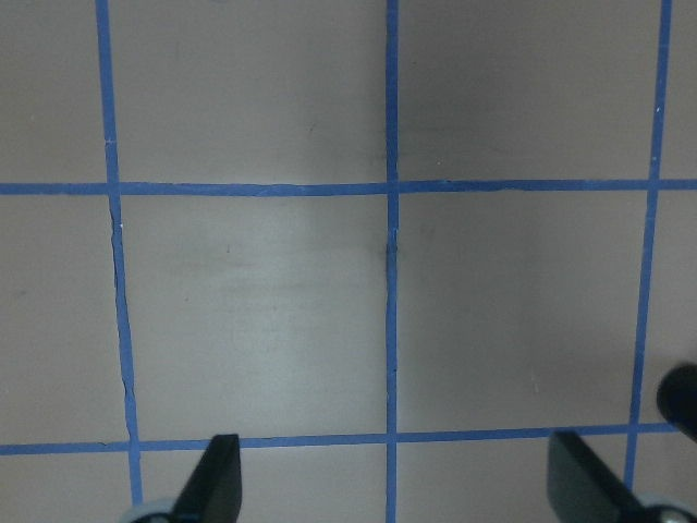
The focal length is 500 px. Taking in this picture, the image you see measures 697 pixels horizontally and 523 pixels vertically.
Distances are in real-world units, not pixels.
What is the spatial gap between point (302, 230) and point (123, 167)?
162 mm

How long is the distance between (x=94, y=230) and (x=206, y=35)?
19.3cm

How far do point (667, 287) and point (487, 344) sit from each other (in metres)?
0.18

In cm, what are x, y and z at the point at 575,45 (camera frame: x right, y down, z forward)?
(19.4, -18.8, 43.9)

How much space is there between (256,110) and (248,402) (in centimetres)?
26.5

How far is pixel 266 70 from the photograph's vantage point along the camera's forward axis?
16.83 inches

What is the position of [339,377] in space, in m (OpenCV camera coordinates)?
(-0.013, 0.110, 0.472)

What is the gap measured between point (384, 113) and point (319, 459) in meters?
0.33

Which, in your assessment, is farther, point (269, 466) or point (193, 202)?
point (269, 466)

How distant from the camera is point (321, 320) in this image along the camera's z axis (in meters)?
0.46

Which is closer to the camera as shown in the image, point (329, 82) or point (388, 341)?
point (329, 82)

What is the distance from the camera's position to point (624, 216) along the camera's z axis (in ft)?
1.53

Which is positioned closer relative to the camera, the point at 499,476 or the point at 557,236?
the point at 557,236

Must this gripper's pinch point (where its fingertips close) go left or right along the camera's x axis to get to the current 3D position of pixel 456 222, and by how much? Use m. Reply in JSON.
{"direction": "right", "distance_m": 0.082}

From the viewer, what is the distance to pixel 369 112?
438 mm

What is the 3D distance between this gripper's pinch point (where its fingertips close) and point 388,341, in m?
0.31

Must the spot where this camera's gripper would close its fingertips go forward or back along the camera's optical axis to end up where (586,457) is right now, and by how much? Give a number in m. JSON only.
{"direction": "back", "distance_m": 0.033}

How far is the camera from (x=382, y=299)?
0.46 m

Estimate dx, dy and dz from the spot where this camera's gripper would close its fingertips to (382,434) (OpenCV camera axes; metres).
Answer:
(0.016, 0.108, 0.323)

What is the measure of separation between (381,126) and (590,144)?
0.623ft

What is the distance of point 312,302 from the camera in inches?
18.11

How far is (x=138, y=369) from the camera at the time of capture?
1.510 ft

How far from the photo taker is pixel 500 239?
18.17 inches

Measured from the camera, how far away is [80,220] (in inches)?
17.21

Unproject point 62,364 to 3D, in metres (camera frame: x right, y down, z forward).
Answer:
(-0.263, 0.094, 0.455)
